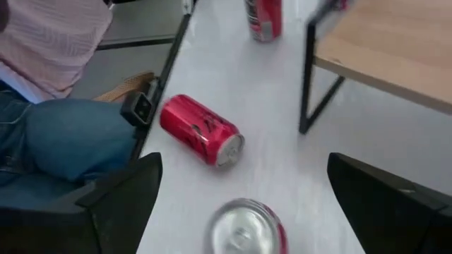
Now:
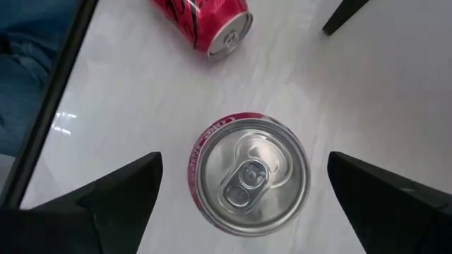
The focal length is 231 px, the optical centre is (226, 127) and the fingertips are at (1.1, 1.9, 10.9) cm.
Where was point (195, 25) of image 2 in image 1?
[205, 149]
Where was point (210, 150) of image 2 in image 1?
[213, 228]
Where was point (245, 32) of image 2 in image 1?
[242, 147]
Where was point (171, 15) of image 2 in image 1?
[190, 146]
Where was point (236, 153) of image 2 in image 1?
[230, 226]
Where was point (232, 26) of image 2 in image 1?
[230, 145]
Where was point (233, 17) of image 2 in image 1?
[229, 139]
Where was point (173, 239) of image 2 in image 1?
out of view
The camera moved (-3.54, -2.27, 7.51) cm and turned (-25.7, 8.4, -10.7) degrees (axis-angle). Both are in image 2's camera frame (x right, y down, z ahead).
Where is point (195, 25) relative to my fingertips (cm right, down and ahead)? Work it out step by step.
Same point in image 1: (205, 149)
Lens distortion: small
With the camera's turn undone = (205, 149) rotated by (25.7, -8.4, 10.7) degrees = (173, 33)
Disparity in x = 173 − 195 = -22 px
Pixels from centre = 173 − 226 = -53 px
Depth = (focal length × move right − pixels from centre × move ahead) ÷ disparity = (231 × (-3.54) − (-53) × 7.51) ÷ (-22) = (-817.74 − (-398.03)) ÷ (-22) = -419.71 ÷ (-22) = 19.1 cm
Right of the camera = (x − centre x) × depth ÷ focal length = (195 − 226) × 19.1 ÷ 231 = -2.6 cm
Down from the camera = (y − centre y) × depth ÷ focal length = (25 − 127) × 19.1 ÷ 231 = -8.4 cm
Offset = (right, down, depth) − fingertips = (-2.6, -8.4, 19.1) − (1.1, 1.9, 10.9) = (-3.7, -10.3, 8.2) cm
Between the fingers? no
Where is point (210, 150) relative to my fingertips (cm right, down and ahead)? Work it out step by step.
Same point in image 1: (213, 228)
Lens distortion: small
With the camera's turn undone = (213, 228) rotated by (25.7, -8.4, 10.7) degrees = (172, 113)
Disparity in x = 172 − 210 = -38 px
Pixels from centre = 172 − 226 = -54 px
Depth = (focal length × move right − pixels from centre × move ahead) ÷ disparity = (231 × (-3.54) − (-54) × 7.51) ÷ (-38) = (-817.74 − (-405.54)) ÷ (-38) = -412.2 ÷ (-38) = 10.8 cm
Right of the camera = (x − centre x) × depth ÷ focal length = (210 − 226) × 10.8 ÷ 231 = -0.7 cm
Down from the camera = (y − centre y) × depth ÷ focal length = (150 − 127) × 10.8 ÷ 231 = 1.1 cm
Offset = (right, down, depth) − fingertips = (-0.7, 1.1, 10.8) − (1.1, 1.9, 10.9) = (-1.8, -0.8, -0.1) cm
Between the fingers? yes
